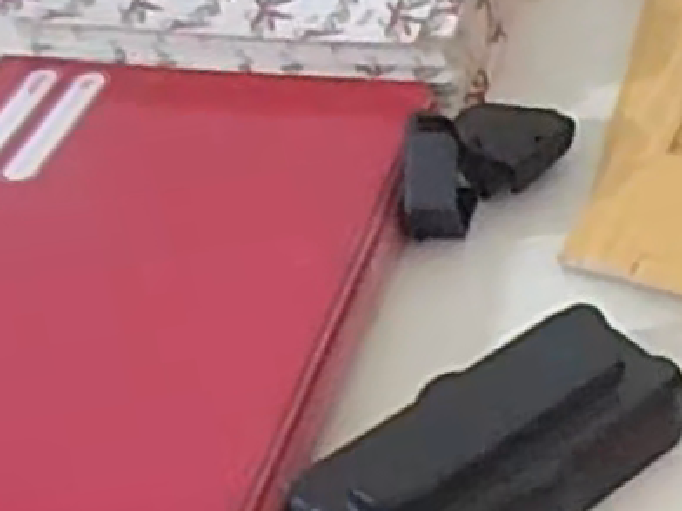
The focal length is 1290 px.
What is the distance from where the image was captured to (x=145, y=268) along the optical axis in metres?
0.453

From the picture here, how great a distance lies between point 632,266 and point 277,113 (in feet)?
0.496

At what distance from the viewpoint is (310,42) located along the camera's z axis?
1.545ft

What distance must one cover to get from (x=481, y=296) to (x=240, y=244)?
9.9 centimetres

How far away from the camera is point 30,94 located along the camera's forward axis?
0.497 m

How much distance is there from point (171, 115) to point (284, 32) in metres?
0.052

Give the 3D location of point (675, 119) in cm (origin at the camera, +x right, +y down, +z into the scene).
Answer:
(11.8, -4.8, 44.7)

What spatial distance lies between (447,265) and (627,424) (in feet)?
0.318

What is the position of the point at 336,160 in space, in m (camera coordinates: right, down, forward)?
(-0.001, -0.034, 0.468)

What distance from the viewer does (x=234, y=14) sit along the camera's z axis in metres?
0.485

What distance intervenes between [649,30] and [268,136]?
0.510ft

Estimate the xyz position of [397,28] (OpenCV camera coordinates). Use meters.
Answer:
(0.020, -0.082, 0.461)

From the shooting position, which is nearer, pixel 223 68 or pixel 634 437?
pixel 634 437

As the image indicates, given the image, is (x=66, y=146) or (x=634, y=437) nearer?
(x=634, y=437)

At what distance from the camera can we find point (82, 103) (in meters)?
0.485

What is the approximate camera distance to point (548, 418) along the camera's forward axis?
33.1 centimetres

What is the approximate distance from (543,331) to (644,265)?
0.051 meters

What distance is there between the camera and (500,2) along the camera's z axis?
0.524 metres

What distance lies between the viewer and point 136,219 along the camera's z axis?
1.513 feet

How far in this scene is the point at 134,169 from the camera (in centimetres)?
46.9

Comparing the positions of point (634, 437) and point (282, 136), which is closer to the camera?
point (634, 437)
